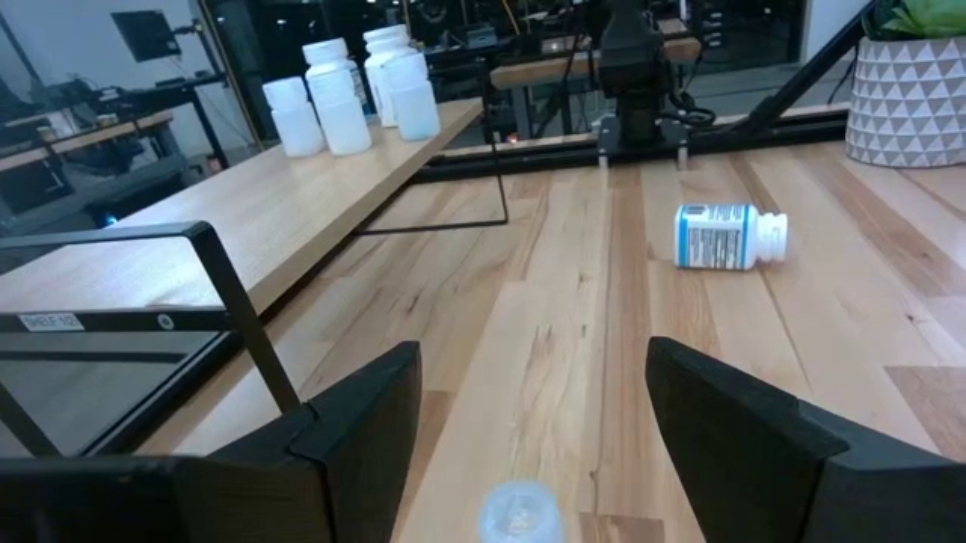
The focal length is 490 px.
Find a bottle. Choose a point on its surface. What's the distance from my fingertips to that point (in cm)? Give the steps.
Where the fingertips would meet: pixel (533, 361), depth ≈ 11.0 cm
Bottle: pixel (729, 236), depth ≈ 39.3 cm
Forward = object depth − fingertip depth = 39.3 − 11.0 = 28.3 cm
Right of the fingertips ≈ 18.5 cm
Down from the fingertips ≈ -5.2 cm
Straight-line distance = √(forward² + right² + down²) = √(28.3² + 18.5² + (-5.2)²) = 34.2 cm
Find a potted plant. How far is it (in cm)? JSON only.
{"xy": [907, 112], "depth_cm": 49.2}
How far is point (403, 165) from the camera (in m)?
0.340
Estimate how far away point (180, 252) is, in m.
0.252
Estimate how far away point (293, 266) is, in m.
0.226
